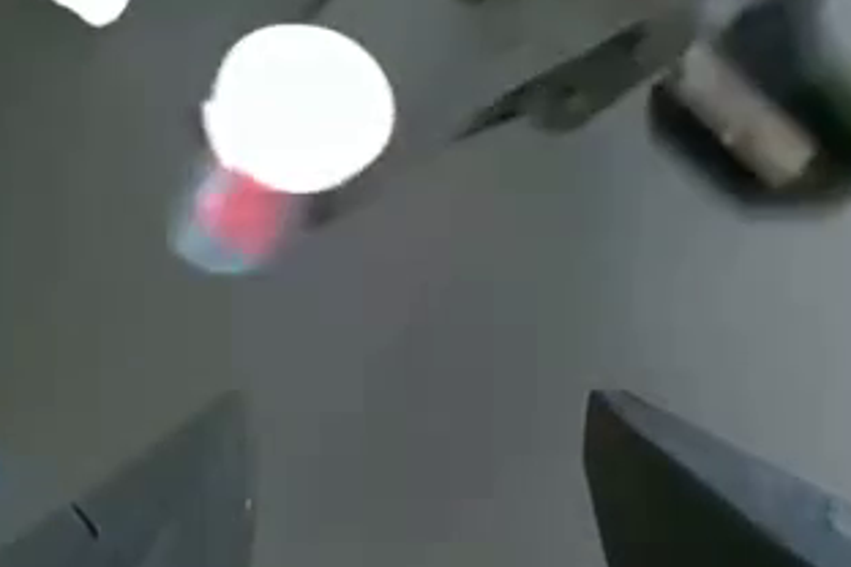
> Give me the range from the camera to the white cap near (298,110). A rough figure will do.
Roughly 5 inches.
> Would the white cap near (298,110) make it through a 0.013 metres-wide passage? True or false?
false
